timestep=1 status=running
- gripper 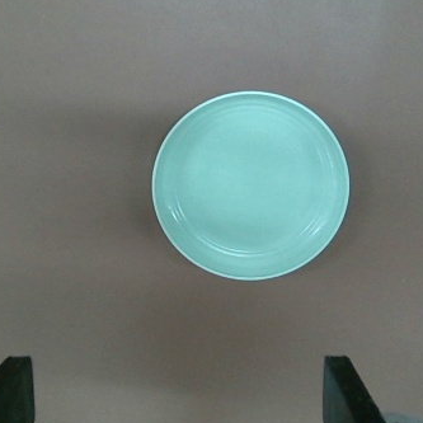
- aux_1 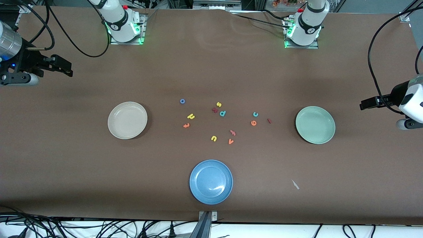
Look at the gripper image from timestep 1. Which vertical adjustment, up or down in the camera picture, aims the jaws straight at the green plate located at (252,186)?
up
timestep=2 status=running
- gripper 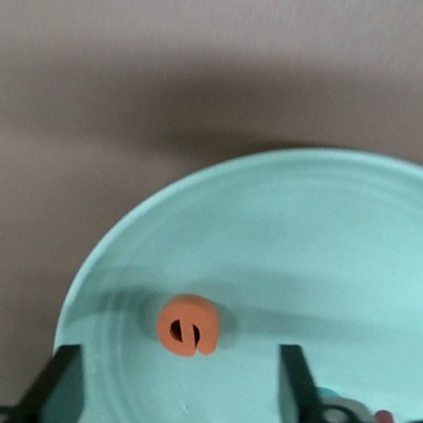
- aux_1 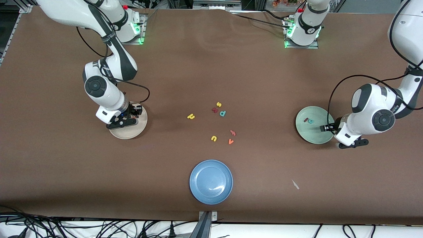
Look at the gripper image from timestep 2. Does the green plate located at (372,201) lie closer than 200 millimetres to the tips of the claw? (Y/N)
Y
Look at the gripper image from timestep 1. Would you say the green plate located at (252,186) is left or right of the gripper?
right
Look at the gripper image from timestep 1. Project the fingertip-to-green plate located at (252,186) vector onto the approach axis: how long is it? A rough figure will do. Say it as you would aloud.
three hundred fifty-four millimetres
